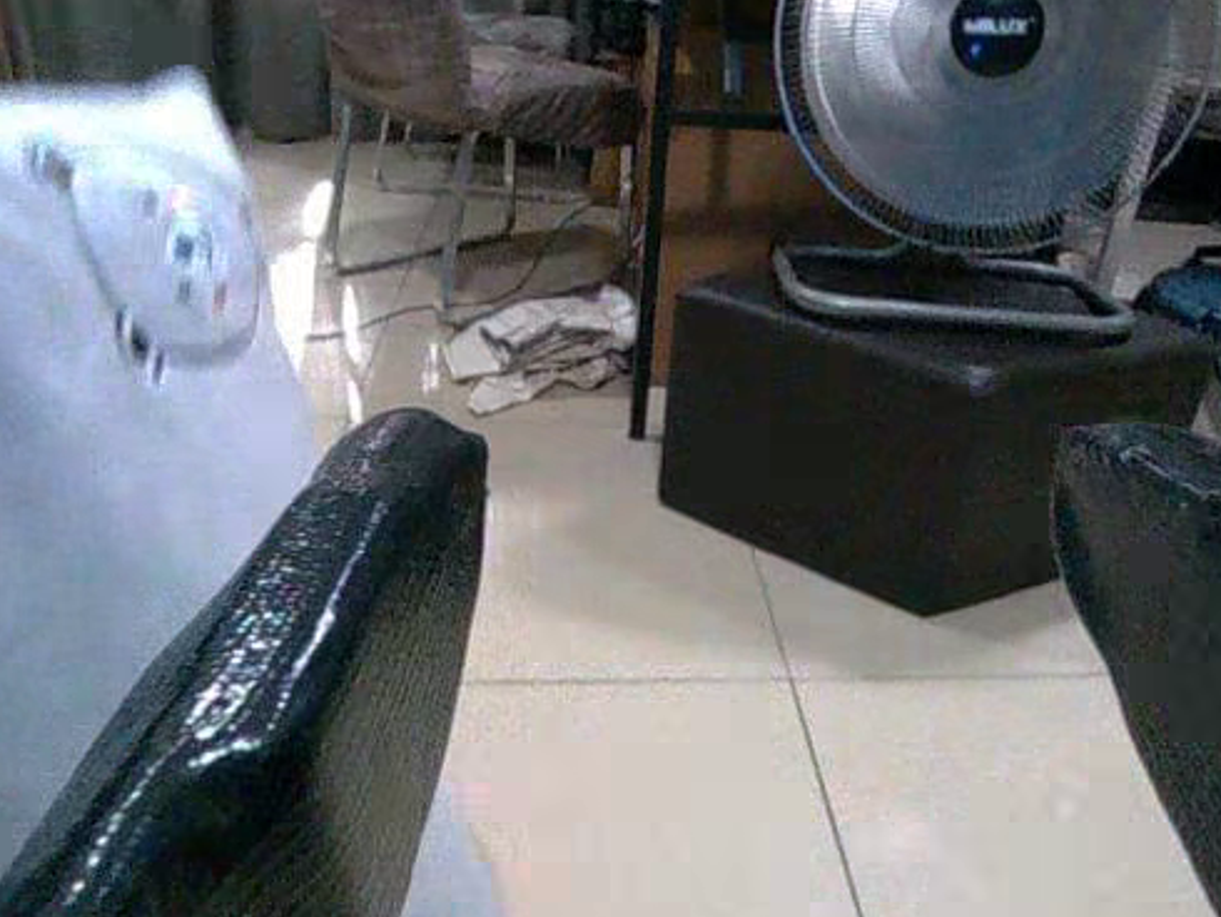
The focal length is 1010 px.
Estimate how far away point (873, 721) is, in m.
0.958
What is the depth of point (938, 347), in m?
1.012
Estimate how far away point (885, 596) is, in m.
1.099
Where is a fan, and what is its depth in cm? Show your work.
Location: (1002, 51)
Edges: (776, 51), (1208, 82)
Apparent size = √((1208 - 776)² + (82 - 51)²) = 433 px
True size ≈ 43.5 cm
Depth = focal length · true size / apparent size = 1010 · 43.5 / 433 = 101.5 cm
